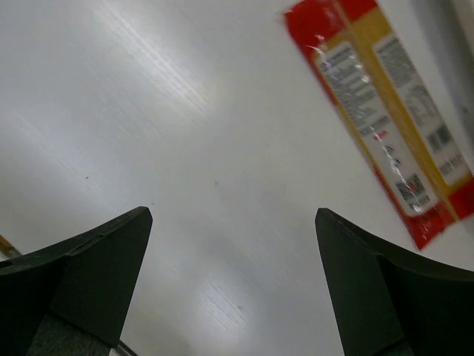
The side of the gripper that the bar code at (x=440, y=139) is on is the right.
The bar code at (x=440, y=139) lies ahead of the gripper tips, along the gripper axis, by 5.3 inches.
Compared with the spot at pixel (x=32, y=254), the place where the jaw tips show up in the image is higher.
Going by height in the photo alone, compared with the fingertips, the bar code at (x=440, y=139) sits higher.
